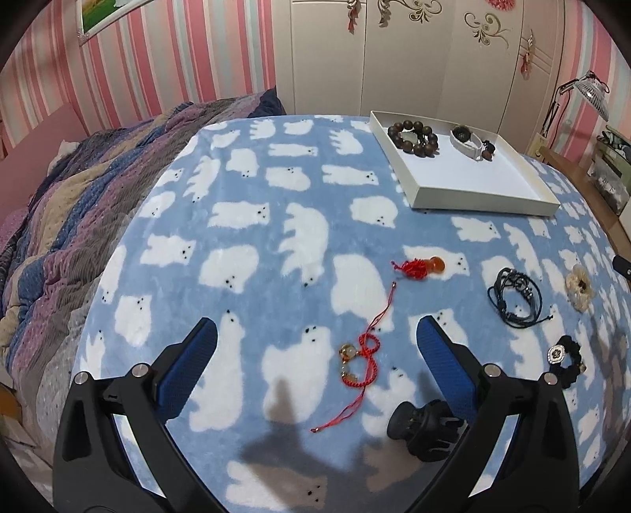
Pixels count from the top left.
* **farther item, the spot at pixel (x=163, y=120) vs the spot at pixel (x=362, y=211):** The spot at pixel (x=163, y=120)
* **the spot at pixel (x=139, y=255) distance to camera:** 22.8 cm
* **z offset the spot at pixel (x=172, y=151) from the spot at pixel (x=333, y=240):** 55.7 cm
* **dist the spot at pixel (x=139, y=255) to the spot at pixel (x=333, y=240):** 22.3 cm
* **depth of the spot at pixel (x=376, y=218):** 26.4 cm
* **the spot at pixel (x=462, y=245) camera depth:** 24.3 cm
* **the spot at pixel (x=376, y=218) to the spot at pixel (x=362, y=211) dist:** 1.8 cm
